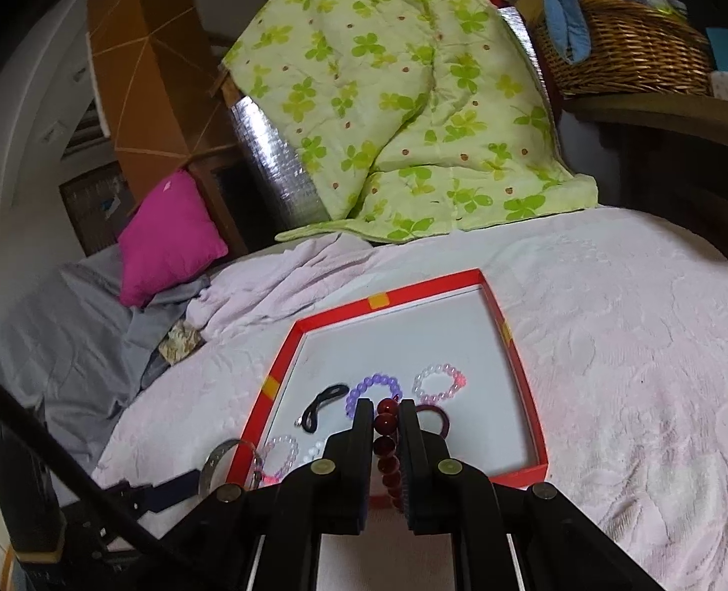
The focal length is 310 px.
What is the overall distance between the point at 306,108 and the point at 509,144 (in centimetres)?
60.2

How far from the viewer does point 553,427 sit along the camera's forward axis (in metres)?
0.186

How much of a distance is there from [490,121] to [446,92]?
149 mm

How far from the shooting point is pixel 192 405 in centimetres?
41.2

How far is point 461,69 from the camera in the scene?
660mm

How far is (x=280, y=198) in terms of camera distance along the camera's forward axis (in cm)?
106.4

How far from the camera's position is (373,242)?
2.385 feet

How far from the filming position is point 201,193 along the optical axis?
0.848m

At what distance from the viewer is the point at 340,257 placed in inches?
23.95

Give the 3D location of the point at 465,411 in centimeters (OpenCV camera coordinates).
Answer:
(8.4, 9.5, 23.1)

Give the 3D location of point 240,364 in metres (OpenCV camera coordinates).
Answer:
(-0.203, 0.109, 0.465)

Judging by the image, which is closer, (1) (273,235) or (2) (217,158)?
(2) (217,158)

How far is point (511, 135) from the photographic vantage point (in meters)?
0.667

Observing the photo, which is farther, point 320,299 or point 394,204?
point 394,204

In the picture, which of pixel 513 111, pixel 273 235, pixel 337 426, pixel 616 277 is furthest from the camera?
pixel 273 235

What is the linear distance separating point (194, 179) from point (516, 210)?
92.2 cm

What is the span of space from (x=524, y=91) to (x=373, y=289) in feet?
2.364
